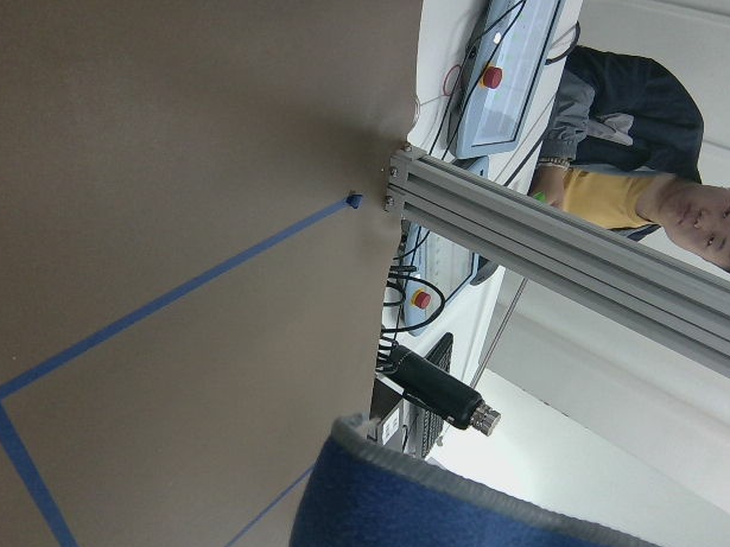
* **the point at <662, 95> observed depth:** 50.0 in
* **the point at <249, 275> / the point at <662, 95> distance:** 47.3 in
* **measured depth of the point at <249, 275>:** 17.8 in
* **depth to the point at <132, 522>:** 18.8 in
